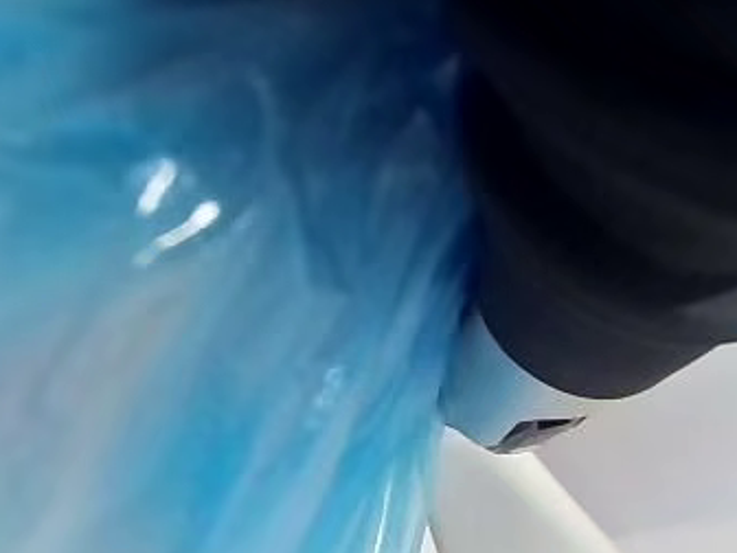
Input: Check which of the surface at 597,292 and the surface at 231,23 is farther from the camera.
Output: The surface at 231,23.
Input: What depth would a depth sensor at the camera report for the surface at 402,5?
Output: 100 millimetres.
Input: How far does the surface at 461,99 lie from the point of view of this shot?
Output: 94 millimetres.
